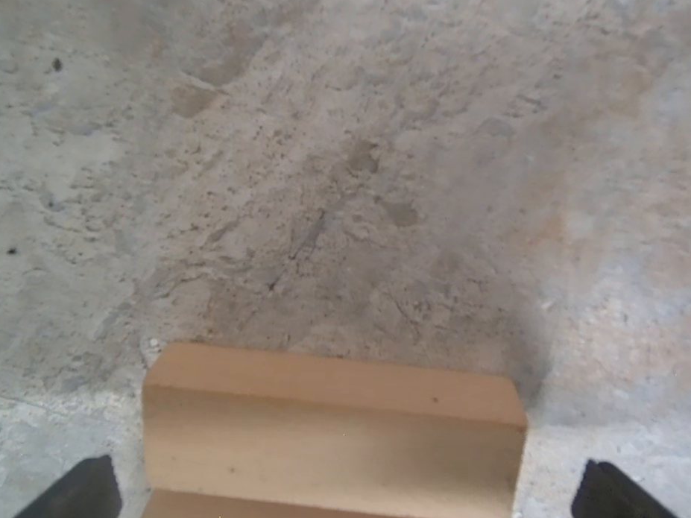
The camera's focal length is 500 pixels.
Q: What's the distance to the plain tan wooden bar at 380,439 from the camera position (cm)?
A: 9.7 cm
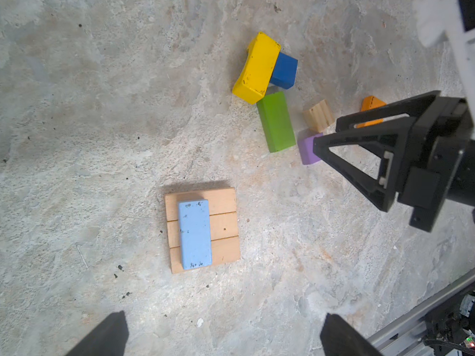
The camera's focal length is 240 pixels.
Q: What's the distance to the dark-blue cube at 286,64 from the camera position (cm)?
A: 27.6 cm
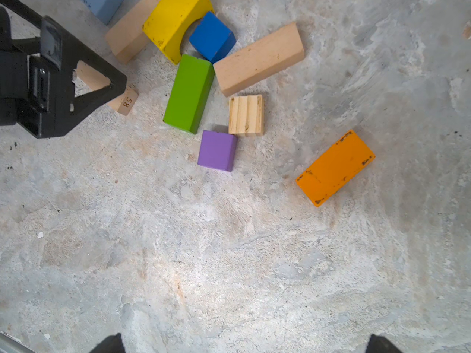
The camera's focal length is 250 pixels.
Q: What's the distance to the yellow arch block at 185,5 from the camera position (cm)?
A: 21.0 cm
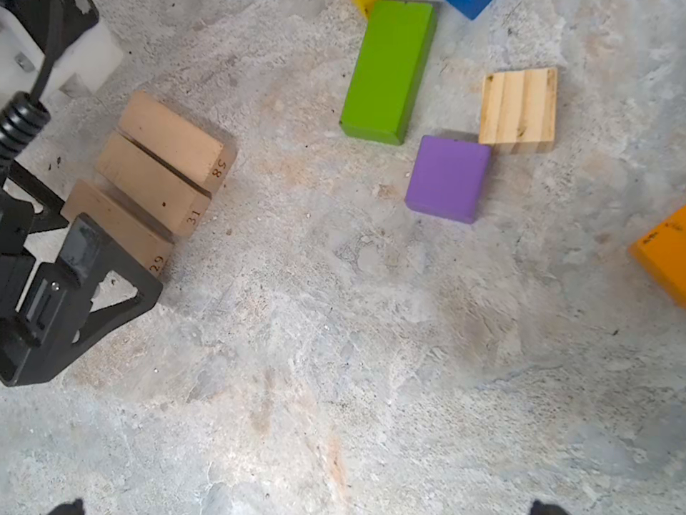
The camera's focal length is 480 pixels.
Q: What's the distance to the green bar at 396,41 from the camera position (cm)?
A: 22.6 cm
